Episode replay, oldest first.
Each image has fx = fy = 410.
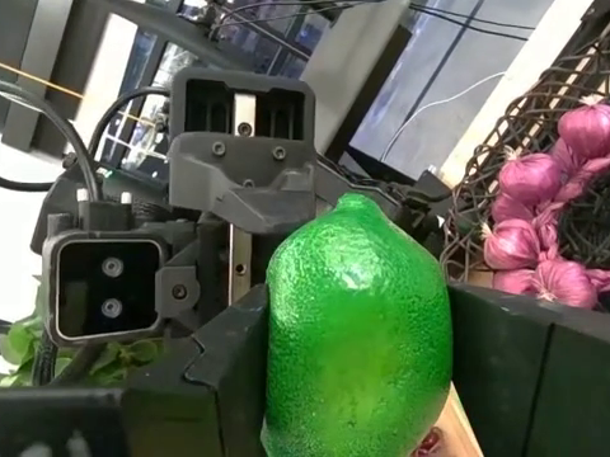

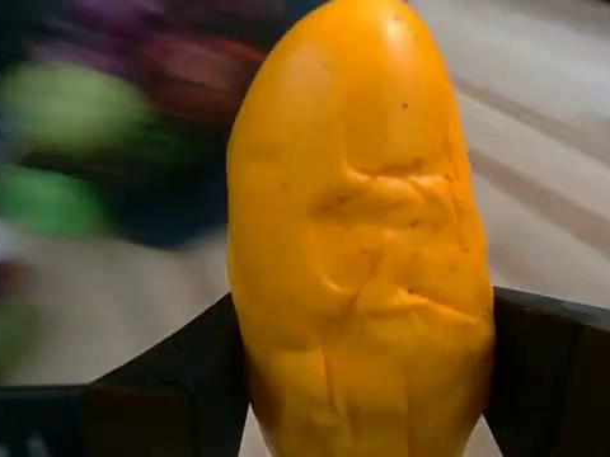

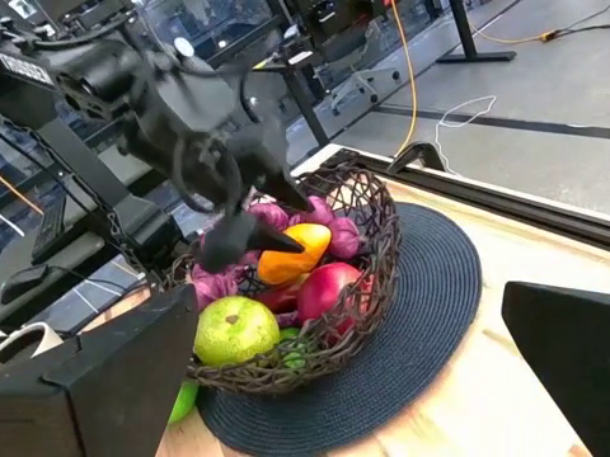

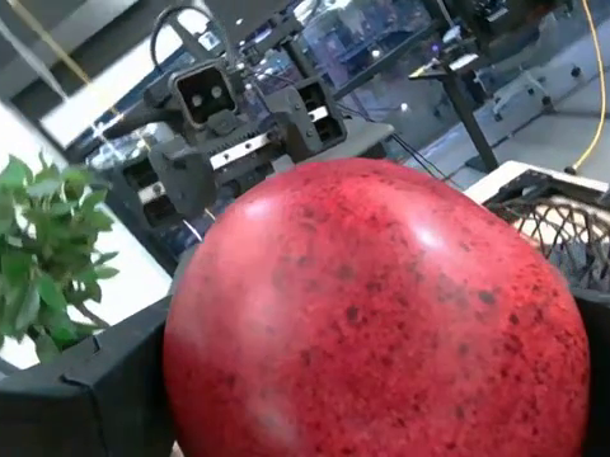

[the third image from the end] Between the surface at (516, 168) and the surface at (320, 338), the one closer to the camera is the surface at (320, 338).
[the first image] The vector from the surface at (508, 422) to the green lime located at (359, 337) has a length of 0.032 metres.
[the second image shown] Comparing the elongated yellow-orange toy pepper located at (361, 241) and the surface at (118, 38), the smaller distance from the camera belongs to the elongated yellow-orange toy pepper located at (361, 241).
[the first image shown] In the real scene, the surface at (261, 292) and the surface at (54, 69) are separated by 3.562 metres, point to point.
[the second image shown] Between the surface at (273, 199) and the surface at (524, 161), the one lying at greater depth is the surface at (524, 161).
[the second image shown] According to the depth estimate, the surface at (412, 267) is 0.070 metres from the camera.
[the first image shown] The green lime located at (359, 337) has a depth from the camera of 0.086 metres.
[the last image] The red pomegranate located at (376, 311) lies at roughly 0.063 metres from the camera.
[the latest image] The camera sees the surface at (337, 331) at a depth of 0.062 metres.
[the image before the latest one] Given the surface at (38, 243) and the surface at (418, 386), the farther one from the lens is the surface at (38, 243).
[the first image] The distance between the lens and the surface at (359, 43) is 0.909 metres.
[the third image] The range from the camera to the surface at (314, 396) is 0.402 metres.
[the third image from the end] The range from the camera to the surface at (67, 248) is 0.449 metres.
